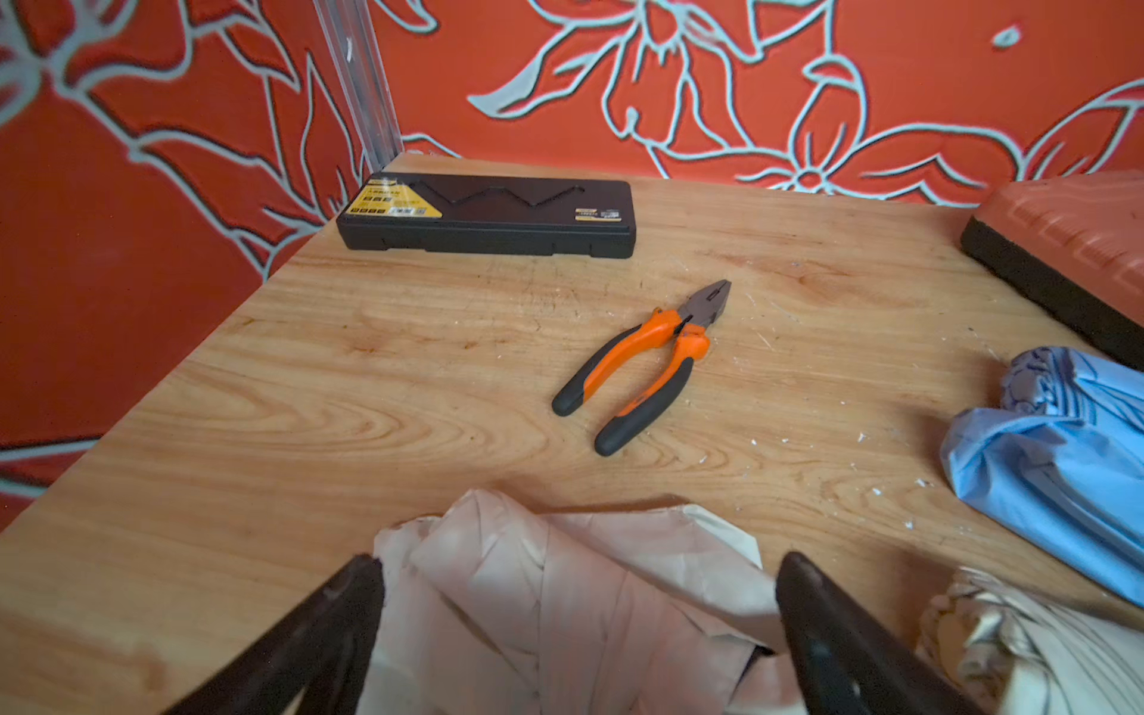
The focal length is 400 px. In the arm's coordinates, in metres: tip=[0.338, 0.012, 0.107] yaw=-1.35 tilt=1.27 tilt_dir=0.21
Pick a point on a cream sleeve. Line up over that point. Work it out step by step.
Cream sleeve: at (526, 625)
Going straight down, the gripper lands at: (576, 625)
Gap right in the image ≈ -0.015 m
Gap up in the image ≈ 0.000 m
Image right, in the arm's axes = (cos(yaw), sin(yaw)) = (cos(-1.35), sin(-1.35)) = (0.219, -0.976)
Image up, in the arm's axes = (-sin(yaw), cos(yaw)) = (0.976, 0.219)
Move = gap right · image right + gap up · image up = -0.015 · (0.219, -0.976) + 0.000 · (0.976, 0.219) = (-0.003, 0.015) m
New position = tip + move = (0.338, 0.012) + (-0.003, 0.015) = (0.335, 0.027) m
Distance to move = √((-0.003)² + 0.015²) = 0.015 m
Already lined up (within 0.02 m)? 0.015 < 0.02, so yes
